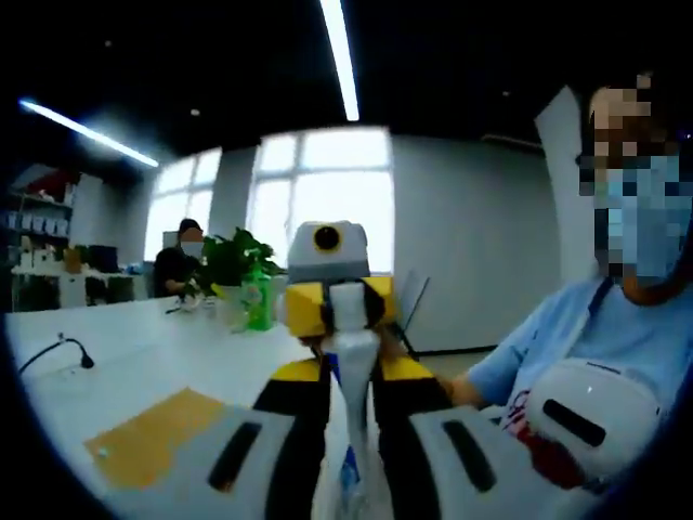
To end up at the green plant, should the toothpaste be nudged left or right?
left

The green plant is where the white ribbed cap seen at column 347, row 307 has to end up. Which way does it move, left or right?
left

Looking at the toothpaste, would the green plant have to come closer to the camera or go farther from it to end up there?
closer

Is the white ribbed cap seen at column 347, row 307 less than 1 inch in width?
yes

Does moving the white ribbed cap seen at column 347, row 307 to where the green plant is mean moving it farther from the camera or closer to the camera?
farther

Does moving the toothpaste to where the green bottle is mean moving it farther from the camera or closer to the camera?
farther

